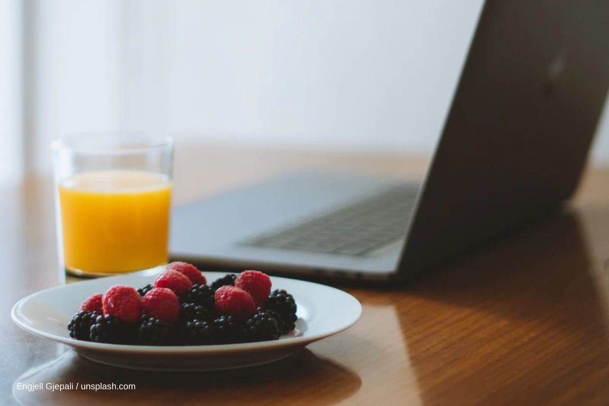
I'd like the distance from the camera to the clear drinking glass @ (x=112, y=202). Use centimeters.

The depth is 96 cm.

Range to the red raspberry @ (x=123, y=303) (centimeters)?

That's 72 cm.

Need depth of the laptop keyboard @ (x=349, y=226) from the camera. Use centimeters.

Its depth is about 111 cm.

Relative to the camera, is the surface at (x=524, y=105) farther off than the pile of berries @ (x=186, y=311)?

Yes

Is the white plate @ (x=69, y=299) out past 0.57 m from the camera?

Yes

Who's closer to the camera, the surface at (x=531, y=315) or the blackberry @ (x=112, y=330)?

Should be the blackberry @ (x=112, y=330).

